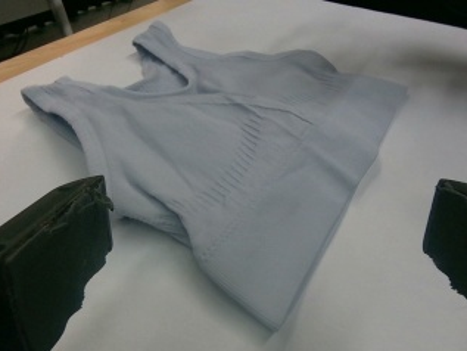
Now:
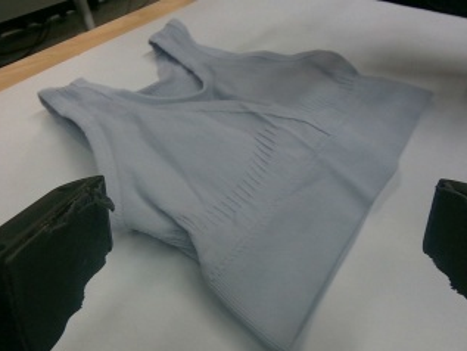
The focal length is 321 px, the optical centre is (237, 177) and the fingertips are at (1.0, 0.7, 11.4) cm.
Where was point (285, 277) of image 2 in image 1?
[275, 256]
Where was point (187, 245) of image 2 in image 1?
[178, 230]
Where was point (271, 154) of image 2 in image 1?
[257, 142]
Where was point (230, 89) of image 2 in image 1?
[215, 85]
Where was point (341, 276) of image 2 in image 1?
[328, 256]
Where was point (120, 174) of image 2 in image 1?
[109, 163]
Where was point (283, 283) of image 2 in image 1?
[274, 262]
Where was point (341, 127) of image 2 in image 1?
[323, 117]
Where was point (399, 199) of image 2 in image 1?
[382, 185]
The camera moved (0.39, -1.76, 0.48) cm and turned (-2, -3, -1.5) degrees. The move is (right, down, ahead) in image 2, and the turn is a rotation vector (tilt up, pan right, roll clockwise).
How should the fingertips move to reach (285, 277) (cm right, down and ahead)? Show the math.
In image 1: (275, 256)
Lens distortion: small
Corrected for the turn = (275, 256) rotated by (2, 3, 1.5) degrees = (290, 246)
Shift in y = 246 − 277 = -31 px
Pixels from centre = 246 − 177 = 69 px
Depth = (focal length × move down − pixels from centre × move ahead) / shift = (321 × (-1.76) − 69 × 0.48) / (-31) = (-564.96 − 33.12) / (-31) = -598.08 / (-31) = 19.3 cm
Right of the camera = (x − centre x) × depth / focal length = (285 − 237) × 19.3 / 321 = 2.9 cm
Down from the camera = (y − centre y) × depth / focal length = (277 − 177) × 19.3 / 321 = 6.0 cm
Offset = (right, down, depth) − fingertips = (2.9, 6.0, 19.3) − (1.0, 0.7, 11.4) = (1.9, 5.3, 7.9) cm
Would closing now pinch that exact spot? no
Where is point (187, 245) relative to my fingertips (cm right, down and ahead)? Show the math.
In image 1: (178, 230)
Lens distortion: small
Corrected for the turn = (178, 230) rotated by (2, 3, 1.5) degrees = (194, 217)
Shift in y = 217 − 245 = -28 px
Pixels from centre = 217 − 177 = 40 px
Depth = (focal length × move down − pixels from centre × move ahead) / shift = (321 × (-1.76) − 40 × 0.48) / (-28) = (-564.96 − 19.2) / (-28) = -584.16 / (-28) = 20.9 cm
Right of the camera = (x − centre x) × depth / focal length = (187 − 237) × 20.9 / 321 = -3.3 cm
Down from the camera = (y − centre y) × depth / focal length = (245 − 177) × 20.9 / 321 = 4.4 cm
Offset = (right, down, depth) − fingertips = (-3.3, 4.4, 20.9) − (1.0, 0.7, 11.4) = (-4.3, 3.7, 9.5) cm
Would closing now pinch that exact spot? no
